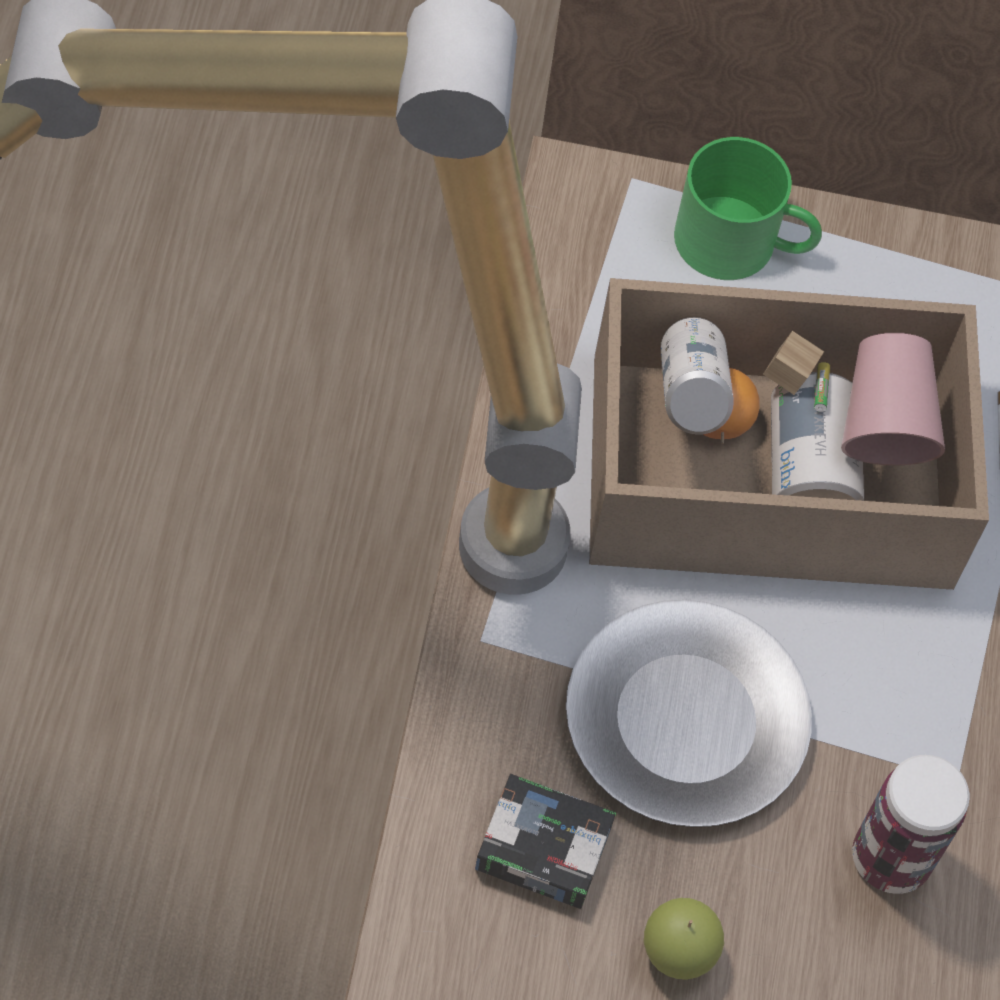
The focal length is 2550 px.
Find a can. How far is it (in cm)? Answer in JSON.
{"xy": [696, 376], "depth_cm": 196.5}
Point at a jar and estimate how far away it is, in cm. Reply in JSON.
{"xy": [910, 824], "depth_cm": 184.4}
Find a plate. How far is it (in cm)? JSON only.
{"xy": [689, 712], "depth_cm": 201.1}
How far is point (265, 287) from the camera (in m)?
3.280
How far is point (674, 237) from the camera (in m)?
2.233
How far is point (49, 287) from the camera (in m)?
3.256
